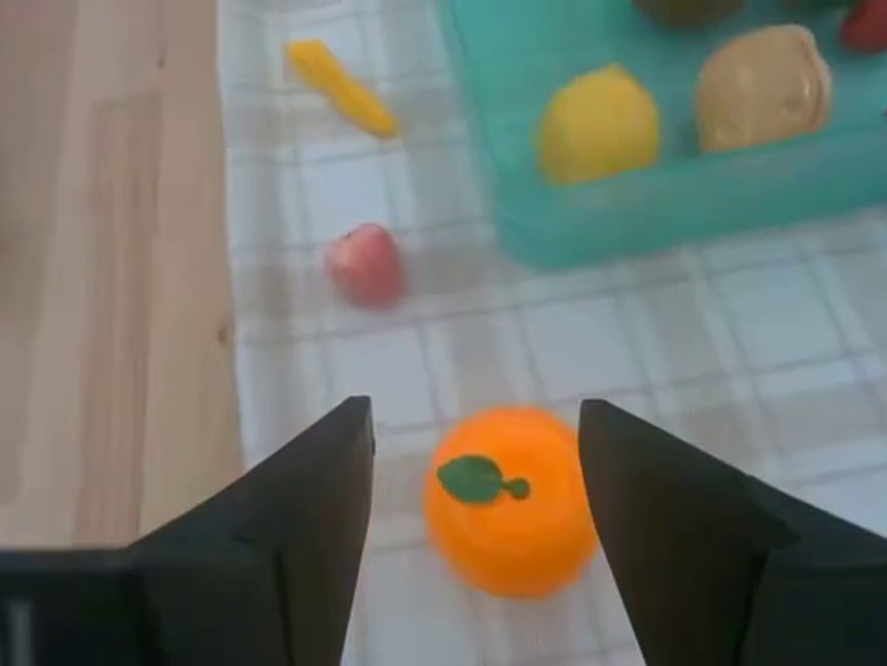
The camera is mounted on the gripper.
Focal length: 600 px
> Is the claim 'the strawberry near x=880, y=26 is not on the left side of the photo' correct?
yes
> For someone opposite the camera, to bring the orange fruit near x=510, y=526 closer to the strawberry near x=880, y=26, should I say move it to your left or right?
left
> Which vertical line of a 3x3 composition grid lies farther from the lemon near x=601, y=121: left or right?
left
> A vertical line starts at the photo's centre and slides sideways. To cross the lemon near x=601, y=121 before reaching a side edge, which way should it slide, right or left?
right
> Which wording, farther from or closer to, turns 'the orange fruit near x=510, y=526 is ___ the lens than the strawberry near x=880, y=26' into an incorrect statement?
farther from
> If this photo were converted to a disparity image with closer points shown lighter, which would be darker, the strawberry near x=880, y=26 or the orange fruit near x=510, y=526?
the strawberry
